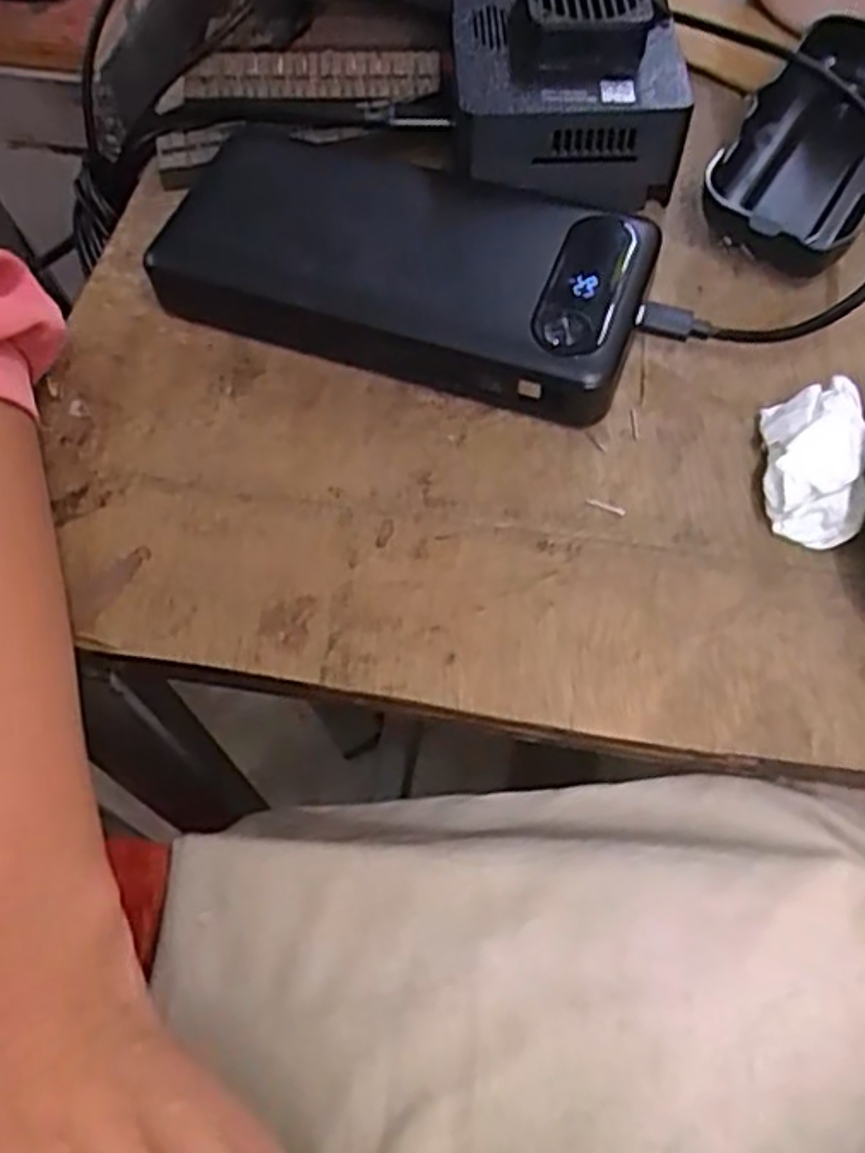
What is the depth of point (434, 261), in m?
0.294
